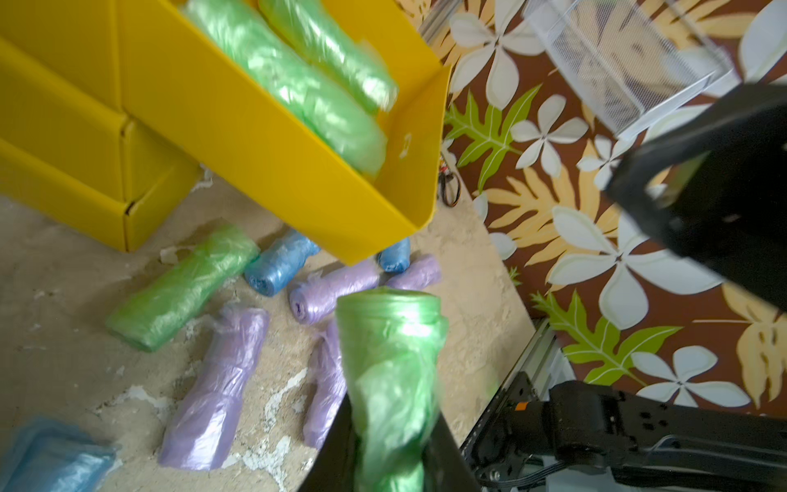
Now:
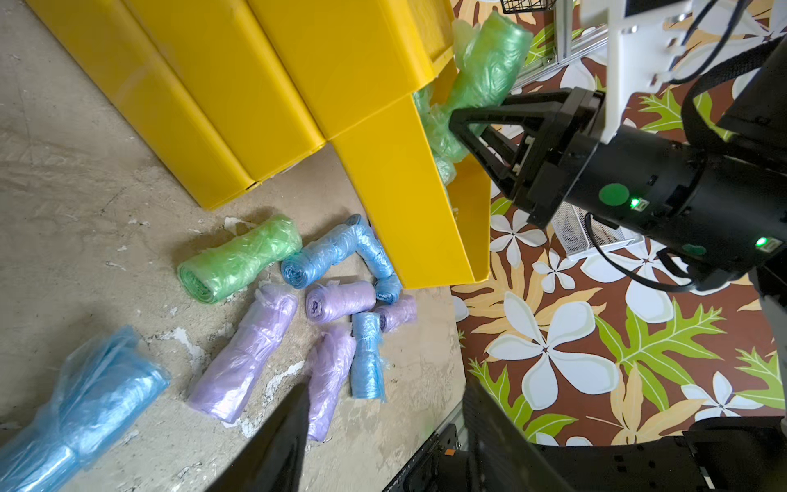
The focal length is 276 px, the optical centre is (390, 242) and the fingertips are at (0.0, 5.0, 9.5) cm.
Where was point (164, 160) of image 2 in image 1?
[53, 217]
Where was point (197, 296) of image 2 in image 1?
[141, 347]
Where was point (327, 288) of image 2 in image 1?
[307, 284]
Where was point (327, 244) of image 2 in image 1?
[292, 236]
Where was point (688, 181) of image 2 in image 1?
out of view
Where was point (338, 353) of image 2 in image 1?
[337, 350]
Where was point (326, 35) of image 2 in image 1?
out of view
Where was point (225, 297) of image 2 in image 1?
[173, 338]
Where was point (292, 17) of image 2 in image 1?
out of view
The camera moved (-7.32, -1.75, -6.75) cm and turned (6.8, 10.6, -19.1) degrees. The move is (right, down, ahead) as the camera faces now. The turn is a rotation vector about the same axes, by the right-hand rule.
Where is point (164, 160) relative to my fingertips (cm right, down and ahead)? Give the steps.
In image 1: (53, 217)
Lens distortion: small
Corrected for the turn = (53, 217) rotated by (-6.8, -10.6, 19.1) degrees = (-64, 100)
Shift in x = -64 - 164 = -228 px
Pixels from centre = -64 - 390 = -454 px
Depth = (focal length * move right - pixels from centre * move ahead) / shift = (276 * (-7.32) - (-454) * (-6.75)) / (-228) = (-2020.32 - 3064.5) / (-228) = -5084.82 / (-228) = 22.3 cm
Right of the camera ~ -18.3 cm
Down from the camera ~ -6.2 cm
Offset = (right, down, depth) - fingertips = (-18.3, -6.2, 22.3) - (0.0, 5.0, 9.5) = (-18.3, -11.2, 12.8) cm
Would the fingertips close on that exact spot? no
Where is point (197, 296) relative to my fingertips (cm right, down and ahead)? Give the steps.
In image 1: (141, 347)
Lens distortion: small
Corrected for the turn = (141, 347) rotated by (-6.8, -10.6, 19.1) degrees = (-21, 292)
Shift in x = -21 - 197 = -218 px
Pixels from centre = -21 - 390 = -411 px
Depth = (focal length * move right - pixels from centre * move ahead) / shift = (276 * (-7.32) - (-411) * (-6.75)) / (-218) = (-2020.32 - 2774.25) / (-218) = -4794.57 / (-218) = 22.0 cm
Right of the camera ~ -15.4 cm
Down from the camera ~ 4.1 cm
Offset = (right, down, depth) - fingertips = (-15.4, 4.1, 22.0) - (0.0, 5.0, 9.5) = (-15.4, -0.9, 12.5) cm
Would the fingertips close on that exact spot? no
